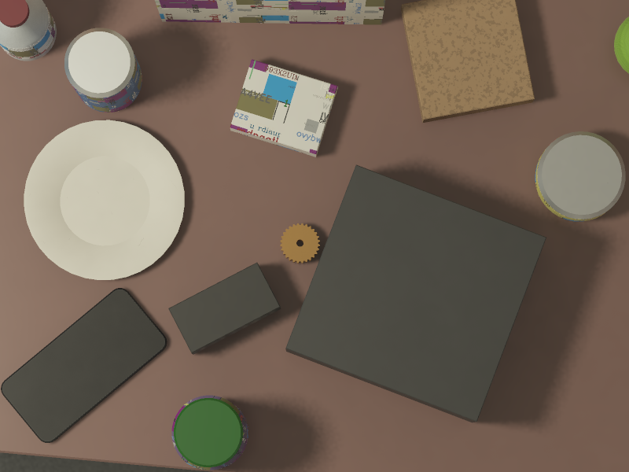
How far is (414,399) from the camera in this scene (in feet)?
8.69

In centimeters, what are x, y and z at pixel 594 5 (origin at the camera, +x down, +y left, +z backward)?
(-22.6, -27.4, -272.7)

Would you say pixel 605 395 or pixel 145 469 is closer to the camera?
pixel 605 395

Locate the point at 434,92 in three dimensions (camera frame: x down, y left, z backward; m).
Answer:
(-0.138, -0.116, -2.691)

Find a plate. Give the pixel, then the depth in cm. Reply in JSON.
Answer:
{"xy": [104, 200], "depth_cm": 270.8}

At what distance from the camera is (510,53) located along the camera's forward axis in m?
2.69

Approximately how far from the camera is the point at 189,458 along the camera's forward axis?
2.58 meters

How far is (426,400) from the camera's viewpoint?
8.578ft

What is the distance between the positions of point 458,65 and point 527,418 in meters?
0.35

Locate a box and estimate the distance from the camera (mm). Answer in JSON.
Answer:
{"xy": [284, 108], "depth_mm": 2691}

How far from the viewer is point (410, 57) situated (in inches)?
106.75

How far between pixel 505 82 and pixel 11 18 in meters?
0.48

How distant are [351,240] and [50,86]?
1.122 ft

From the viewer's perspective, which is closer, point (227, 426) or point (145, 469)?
point (227, 426)

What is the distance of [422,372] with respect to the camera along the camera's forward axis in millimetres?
2616

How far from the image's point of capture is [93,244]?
2705 millimetres

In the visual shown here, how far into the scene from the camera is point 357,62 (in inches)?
107.20

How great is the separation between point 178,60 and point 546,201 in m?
0.38
